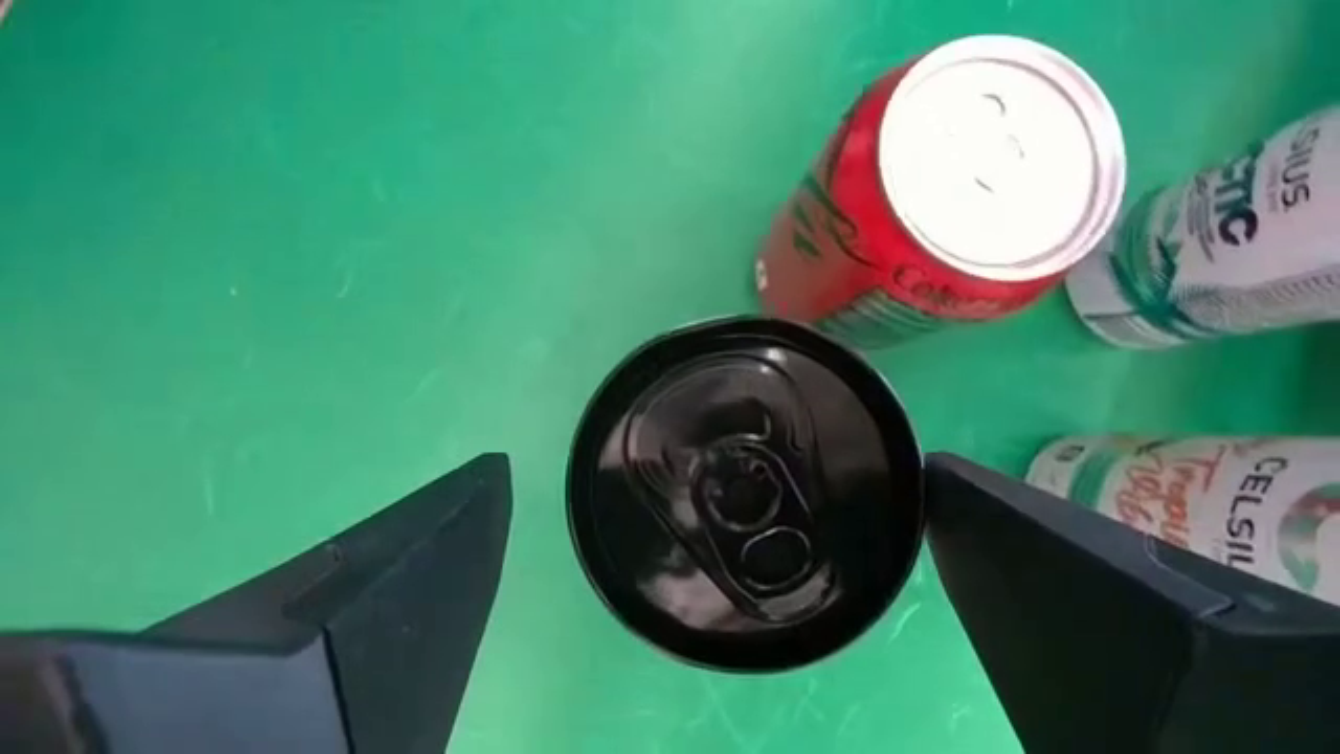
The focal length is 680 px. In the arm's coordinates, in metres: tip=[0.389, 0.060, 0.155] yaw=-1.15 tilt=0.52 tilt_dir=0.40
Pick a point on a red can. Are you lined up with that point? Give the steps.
Red can: pixel (955, 200)
Spot straight below the gripper: (693, 490)
Offset right in the picture ≈ 0.051 m
Offset up in the picture ≈ 0.064 m
Picture right, in the arm's axes = (cos(yaw), sin(yaw)) = (cos(-1.15), sin(-1.15)) = (0.408, -0.913)
Picture up, in the arm's axes = (-sin(yaw), cos(yaw)) = (0.913, 0.408)
Move = offset right * picture right + offset up * picture up = 0.051 * (0.408, -0.913) + 0.064 * (0.913, 0.408) = (0.079, -0.020) m
Goal = tip + move = (0.389, 0.060) + (0.079, -0.020) = (0.468, 0.040) m
Distance to move = sqrt(0.079^2 + (-0.020)^2) = 0.081 m
Lined up (within 0.02 m)? 0.081 >= 0.02, so no
